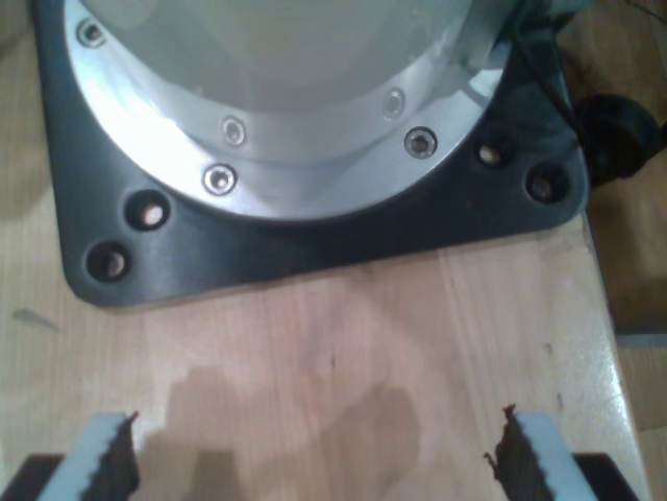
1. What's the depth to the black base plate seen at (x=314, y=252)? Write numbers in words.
one hundred seventy-six millimetres
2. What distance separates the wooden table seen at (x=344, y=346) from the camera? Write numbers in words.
one hundred seventy-seven millimetres
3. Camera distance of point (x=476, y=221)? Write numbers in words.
one hundred seventy-eight millimetres
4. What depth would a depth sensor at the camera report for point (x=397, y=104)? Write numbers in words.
one hundred fifty-nine millimetres
